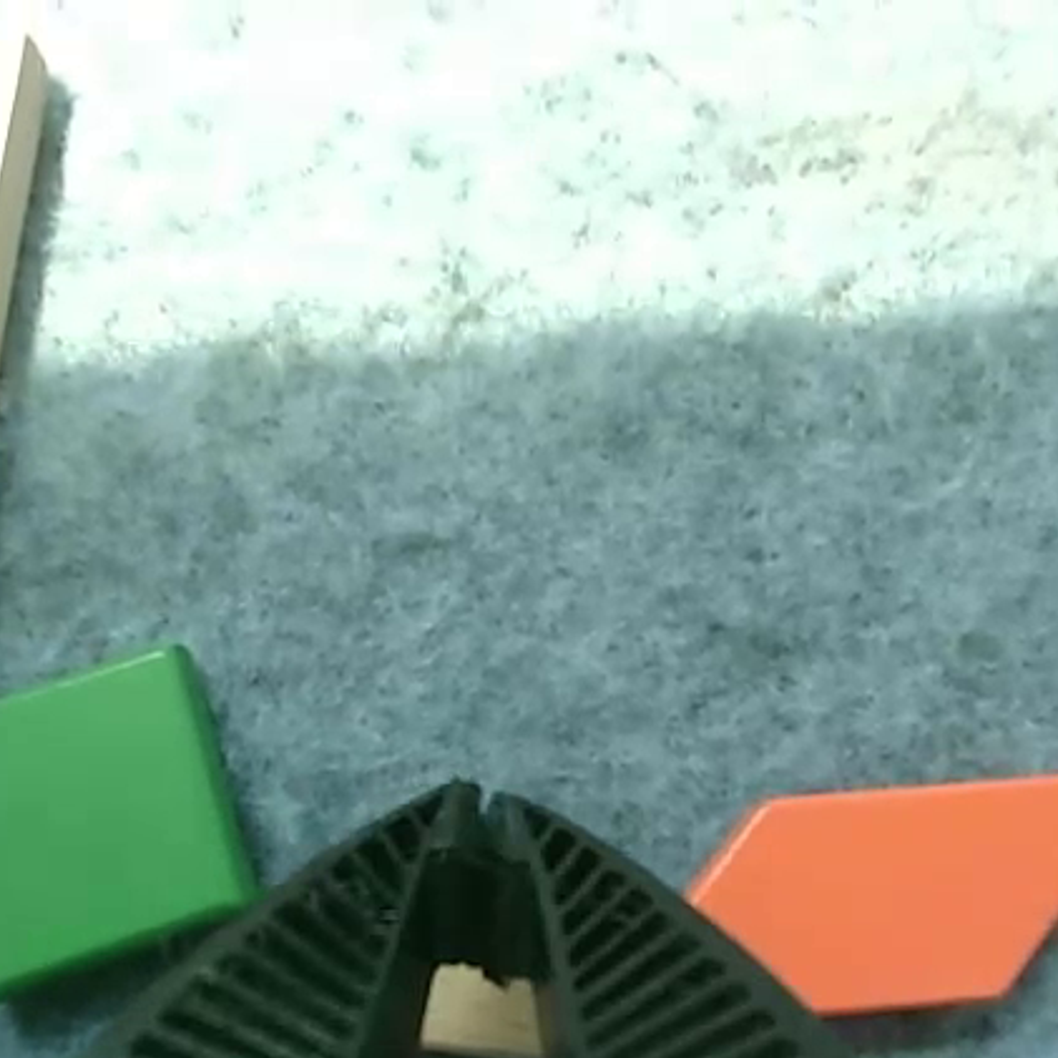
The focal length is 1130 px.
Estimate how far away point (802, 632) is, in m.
0.151
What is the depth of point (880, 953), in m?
0.133
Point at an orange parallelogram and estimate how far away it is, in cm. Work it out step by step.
Position in the image: (921, 880)
Endpoints: (918, 786), (937, 1007)
Size in the image = √((937 - 918)² + (1007 - 786)²) = 222 px
Actual size ≈ 2.5 cm
Depth = focal length · actual size / size in the image = 1130 · 2.5 / 222 = 12.7 cm
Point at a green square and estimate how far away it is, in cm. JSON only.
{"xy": [81, 815], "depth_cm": 13.7}
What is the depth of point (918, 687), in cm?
14.9
